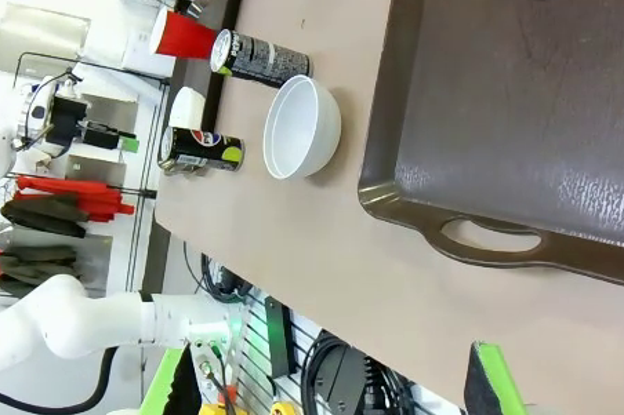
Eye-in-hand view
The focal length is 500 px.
What's the biggest dimension of the can at pixel <243, 57>? Use a full sentence.
The overall length of the can at pixel <243, 57> works out to 0.121 m.
What's the as-the-crow-flies distance from the tray at pixel <534, 109> to the bowl at pixel <296, 116>? Use a full sentence.
The tray at pixel <534, 109> and the bowl at pixel <296, 116> sit about 0.310 m from each other.
width check, the can at pixel <243, 57> vs 0.08 m: is it wider
Nope
So how far away from us is the bowl at pixel <296, 116> in this picture? Use a full sentence.
Looking through the camera, the bowl at pixel <296, 116> is about 0.572 m away.
